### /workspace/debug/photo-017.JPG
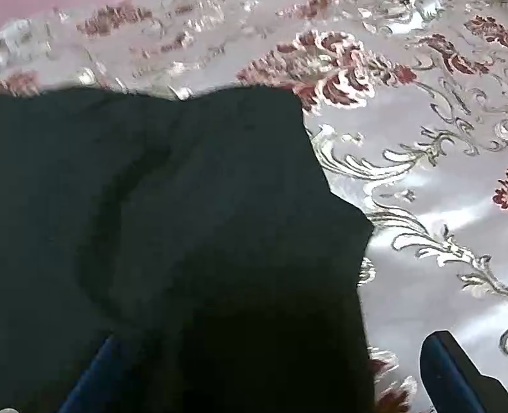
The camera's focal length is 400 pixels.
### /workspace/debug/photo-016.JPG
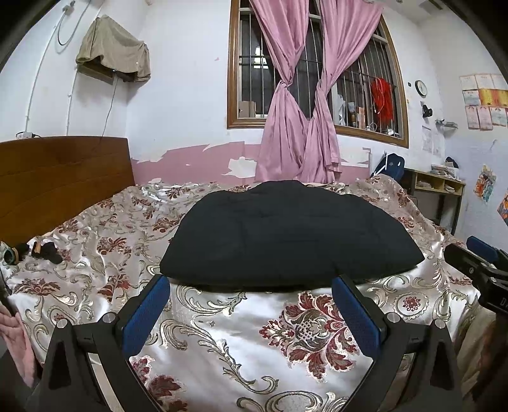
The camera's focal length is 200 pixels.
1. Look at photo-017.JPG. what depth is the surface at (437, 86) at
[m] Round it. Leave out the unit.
0.41
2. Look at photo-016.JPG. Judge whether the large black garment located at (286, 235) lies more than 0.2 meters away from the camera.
yes
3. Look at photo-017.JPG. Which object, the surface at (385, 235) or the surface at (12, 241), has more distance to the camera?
surface at (385, 235)
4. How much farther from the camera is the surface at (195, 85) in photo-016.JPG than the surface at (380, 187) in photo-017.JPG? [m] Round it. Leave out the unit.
1.00
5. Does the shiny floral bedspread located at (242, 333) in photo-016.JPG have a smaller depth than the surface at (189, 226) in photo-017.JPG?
no
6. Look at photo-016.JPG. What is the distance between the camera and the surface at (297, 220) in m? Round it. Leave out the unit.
0.35
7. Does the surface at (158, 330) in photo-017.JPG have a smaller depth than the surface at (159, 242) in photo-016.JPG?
yes
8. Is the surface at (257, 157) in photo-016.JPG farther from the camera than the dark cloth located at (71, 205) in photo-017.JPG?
yes
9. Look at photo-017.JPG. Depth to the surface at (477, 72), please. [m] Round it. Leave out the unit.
0.56
